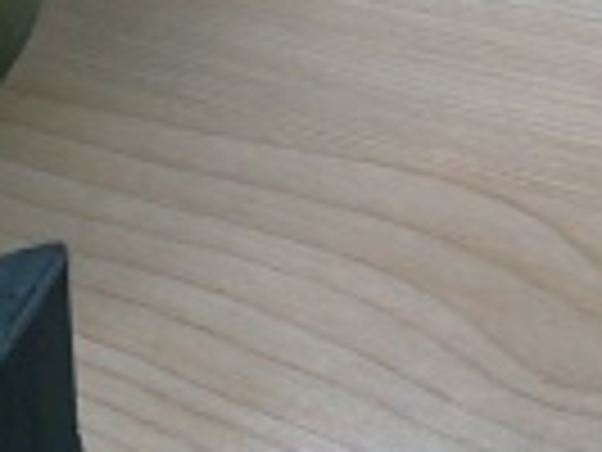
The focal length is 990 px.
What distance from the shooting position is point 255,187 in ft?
0.668

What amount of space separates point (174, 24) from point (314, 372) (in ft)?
0.372

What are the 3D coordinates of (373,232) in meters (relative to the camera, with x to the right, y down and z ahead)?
(0.014, 0.001, 0.190)

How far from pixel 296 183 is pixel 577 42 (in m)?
0.070

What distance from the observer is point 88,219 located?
0.206 meters

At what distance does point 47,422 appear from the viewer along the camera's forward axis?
91 mm

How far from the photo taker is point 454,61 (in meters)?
0.220

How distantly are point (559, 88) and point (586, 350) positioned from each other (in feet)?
0.216

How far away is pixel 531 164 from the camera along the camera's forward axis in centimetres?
19.6

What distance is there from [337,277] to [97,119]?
0.252 ft

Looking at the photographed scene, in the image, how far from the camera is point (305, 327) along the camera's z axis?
0.178 m

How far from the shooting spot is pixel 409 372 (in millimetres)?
168

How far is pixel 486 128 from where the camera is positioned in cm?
20.5

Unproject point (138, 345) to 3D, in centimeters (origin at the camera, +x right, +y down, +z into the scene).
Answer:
(-3.0, 2.2, 18.1)

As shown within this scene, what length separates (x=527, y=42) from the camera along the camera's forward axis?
0.220 meters

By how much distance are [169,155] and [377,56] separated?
5.3 centimetres

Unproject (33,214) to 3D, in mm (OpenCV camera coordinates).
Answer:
(-57, -2, 209)

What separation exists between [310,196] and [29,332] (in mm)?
118
